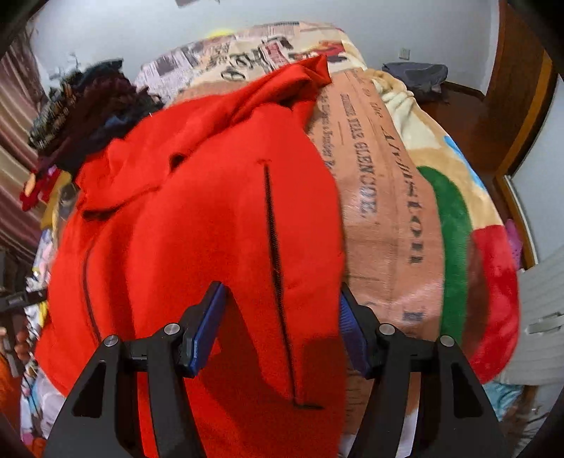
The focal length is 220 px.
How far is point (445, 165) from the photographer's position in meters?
0.154

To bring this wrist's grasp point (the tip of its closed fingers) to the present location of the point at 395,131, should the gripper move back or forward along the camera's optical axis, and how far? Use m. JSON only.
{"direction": "forward", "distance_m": 0.025}

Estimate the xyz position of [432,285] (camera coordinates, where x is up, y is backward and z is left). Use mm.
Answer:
(-28, -91, -85)

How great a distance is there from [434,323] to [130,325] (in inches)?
7.37

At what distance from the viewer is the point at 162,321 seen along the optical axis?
106 millimetres

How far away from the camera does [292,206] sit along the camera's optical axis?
0.112 m

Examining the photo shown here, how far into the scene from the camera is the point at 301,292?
0.097m

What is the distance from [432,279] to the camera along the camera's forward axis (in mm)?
92

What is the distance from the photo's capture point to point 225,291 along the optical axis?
0.344ft

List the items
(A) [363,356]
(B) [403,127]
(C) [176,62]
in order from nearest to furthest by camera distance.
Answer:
(A) [363,356]
(B) [403,127]
(C) [176,62]

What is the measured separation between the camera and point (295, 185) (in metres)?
0.118

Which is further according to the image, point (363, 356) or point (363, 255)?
point (363, 255)

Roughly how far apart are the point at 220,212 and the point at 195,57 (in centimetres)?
73.7

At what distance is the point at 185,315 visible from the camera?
0.080 meters

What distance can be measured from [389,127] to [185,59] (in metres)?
0.735

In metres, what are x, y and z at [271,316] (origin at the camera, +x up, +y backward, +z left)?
(-0.039, -0.097, 0.001)

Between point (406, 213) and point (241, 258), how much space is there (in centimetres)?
9.6

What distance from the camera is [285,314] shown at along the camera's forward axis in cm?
9.5

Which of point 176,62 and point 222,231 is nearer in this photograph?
point 222,231

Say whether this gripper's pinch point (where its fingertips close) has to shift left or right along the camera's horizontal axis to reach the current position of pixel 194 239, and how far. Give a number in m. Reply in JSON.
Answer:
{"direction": "left", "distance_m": 0.048}

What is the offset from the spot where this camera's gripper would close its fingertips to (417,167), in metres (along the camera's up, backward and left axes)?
(0.093, -0.022, -0.122)

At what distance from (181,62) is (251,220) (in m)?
0.753

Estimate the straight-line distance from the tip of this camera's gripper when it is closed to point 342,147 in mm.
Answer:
109

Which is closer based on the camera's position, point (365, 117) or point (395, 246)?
point (395, 246)

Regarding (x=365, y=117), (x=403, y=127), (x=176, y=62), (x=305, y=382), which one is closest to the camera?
(x=305, y=382)

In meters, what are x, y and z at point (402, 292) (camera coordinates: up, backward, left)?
(-0.031, -0.094, -0.066)

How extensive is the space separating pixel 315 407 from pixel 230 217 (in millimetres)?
113
